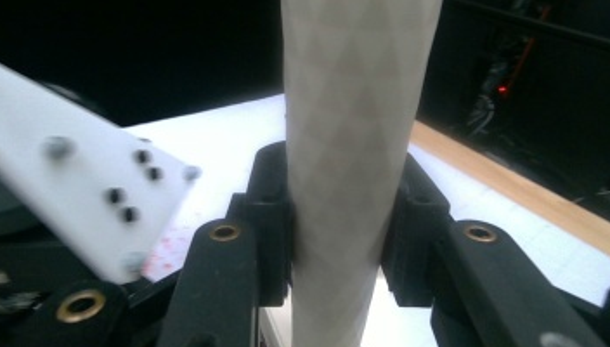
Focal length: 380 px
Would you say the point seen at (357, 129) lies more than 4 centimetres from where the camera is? Yes
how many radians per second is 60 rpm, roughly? About 6.28 rad/s
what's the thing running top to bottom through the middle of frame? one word Cylinder
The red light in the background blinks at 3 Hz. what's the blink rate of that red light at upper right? 3 Hz
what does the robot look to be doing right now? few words Gripping an object upright
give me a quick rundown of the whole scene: Two dark jaws with brass-coloured inserts are closed on a pale, upright cylindrical object with a faint triangle pattern. Behind it is a bright white surface with a wood-coloured edge on the right, and a blurry white plate with holes and bolts sticks in from the left. The background is mostly dark, with a small red light at upper right.
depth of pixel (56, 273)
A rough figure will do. 11 centimetres
